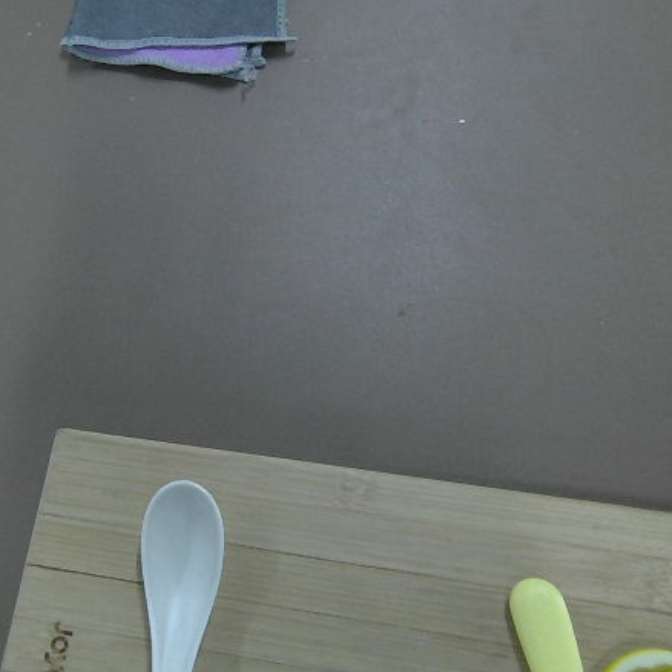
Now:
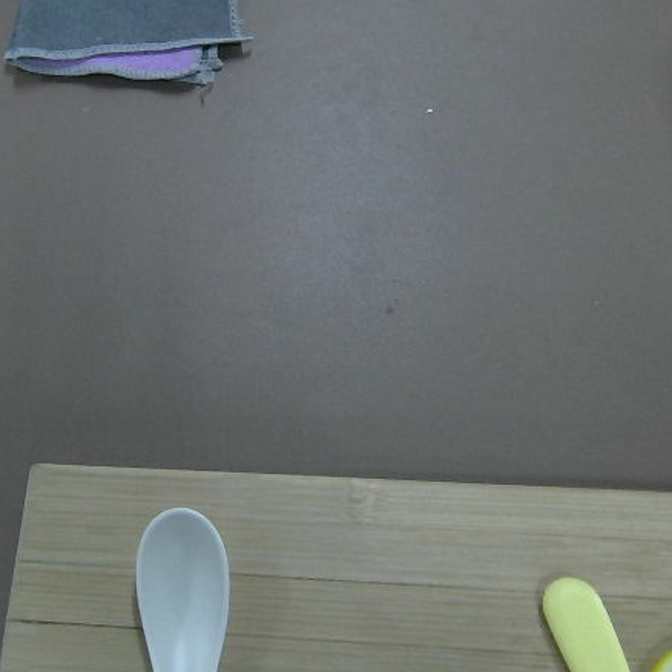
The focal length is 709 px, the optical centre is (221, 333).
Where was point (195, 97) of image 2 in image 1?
[237, 93]
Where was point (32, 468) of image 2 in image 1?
[58, 432]
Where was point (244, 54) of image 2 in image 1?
[288, 54]
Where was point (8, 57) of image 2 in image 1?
[64, 44]
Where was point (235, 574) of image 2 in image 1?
[231, 544]
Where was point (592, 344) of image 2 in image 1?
[593, 362]
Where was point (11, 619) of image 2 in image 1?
[29, 563]
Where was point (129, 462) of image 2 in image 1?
[145, 434]
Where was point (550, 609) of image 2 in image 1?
[515, 605]
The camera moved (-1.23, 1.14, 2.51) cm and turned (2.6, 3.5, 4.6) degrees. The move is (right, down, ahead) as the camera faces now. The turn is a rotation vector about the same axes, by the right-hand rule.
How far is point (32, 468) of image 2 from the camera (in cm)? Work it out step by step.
Match in image 1: (58, 432)
Lens distortion: small
Corrected for the turn = (58, 432) rotated by (-2.6, -3.5, -4.6) degrees = (20, 482)
Shift in y = 482 − 468 = 14 px
Pixels from centre = 482 − 333 = 149 px
Depth = (focal length × move down − pixels from centre × move ahead) / shift = (709 × 1.14 − 149 × 2.51) / 14 = (808.26 − 373.99) / 14 = 434.27 / 14 = 31.0 cm
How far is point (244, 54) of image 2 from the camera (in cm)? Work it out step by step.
Match in image 1: (288, 54)
Lens distortion: small
Corrected for the turn = (288, 54) rotated by (-2.6, -3.5, -4.6) degrees = (223, 89)
Shift in y = 89 − 54 = 35 px
Pixels from centre = 89 − 333 = -244 px
Depth = (focal length × move down − pixels from centre × move ahead) / shift = (709 × 1.14 − (-244) × 2.51) / 35 = (808.26 − (-612.44)) / 35 = 1420.7 / 35 = 40.6 cm
